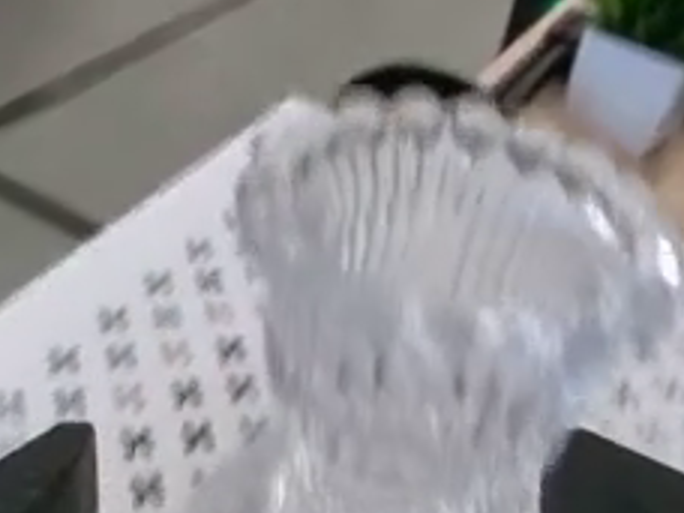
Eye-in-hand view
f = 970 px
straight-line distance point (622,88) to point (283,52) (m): 2.2
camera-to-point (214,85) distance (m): 2.5
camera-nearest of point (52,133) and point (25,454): point (25,454)
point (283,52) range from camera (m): 2.7
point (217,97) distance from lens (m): 2.4
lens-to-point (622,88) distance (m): 0.6
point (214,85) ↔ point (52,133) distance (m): 0.5
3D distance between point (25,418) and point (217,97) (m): 2.3
